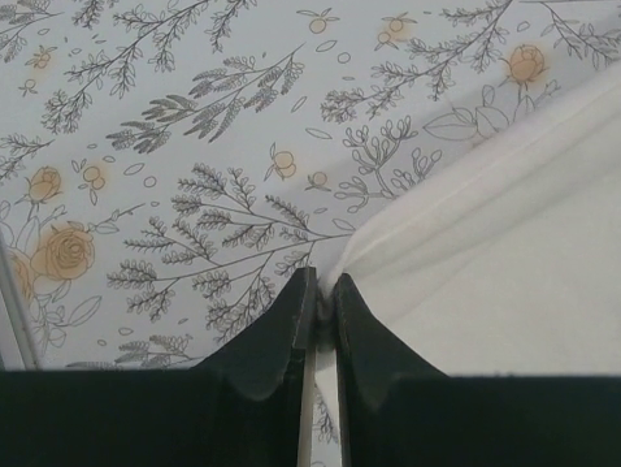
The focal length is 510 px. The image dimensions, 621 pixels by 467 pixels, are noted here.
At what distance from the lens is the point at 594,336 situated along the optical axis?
0.220 metres

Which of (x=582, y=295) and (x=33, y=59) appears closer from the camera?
(x=582, y=295)

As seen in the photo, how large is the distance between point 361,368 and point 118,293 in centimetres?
20.5

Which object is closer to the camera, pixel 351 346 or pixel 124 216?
pixel 351 346

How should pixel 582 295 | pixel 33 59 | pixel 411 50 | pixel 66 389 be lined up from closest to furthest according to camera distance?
pixel 66 389
pixel 582 295
pixel 411 50
pixel 33 59

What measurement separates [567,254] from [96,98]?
247mm

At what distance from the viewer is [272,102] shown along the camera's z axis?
259mm

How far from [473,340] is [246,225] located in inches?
4.68

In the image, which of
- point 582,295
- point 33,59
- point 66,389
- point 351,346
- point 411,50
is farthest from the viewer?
point 33,59

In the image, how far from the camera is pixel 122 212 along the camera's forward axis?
0.857 feet

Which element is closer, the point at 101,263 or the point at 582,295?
the point at 582,295

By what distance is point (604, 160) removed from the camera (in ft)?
0.727

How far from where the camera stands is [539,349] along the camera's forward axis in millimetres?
222

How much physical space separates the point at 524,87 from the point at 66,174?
23.7 centimetres

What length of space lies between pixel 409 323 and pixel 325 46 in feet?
0.475

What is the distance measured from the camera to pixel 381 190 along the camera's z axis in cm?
24.7

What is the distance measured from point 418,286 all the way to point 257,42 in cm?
15.0

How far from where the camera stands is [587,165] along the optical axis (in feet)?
0.726

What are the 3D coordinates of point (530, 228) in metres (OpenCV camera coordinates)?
(0.098, -0.002, 0.224)

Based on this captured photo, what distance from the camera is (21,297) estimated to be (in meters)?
0.264

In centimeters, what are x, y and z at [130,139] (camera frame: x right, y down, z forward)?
(-9.3, -4.9, 26.6)

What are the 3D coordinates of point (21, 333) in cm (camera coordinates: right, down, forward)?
(-14.9, 5.2, 26.8)

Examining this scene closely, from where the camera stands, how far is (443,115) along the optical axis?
24.7 centimetres
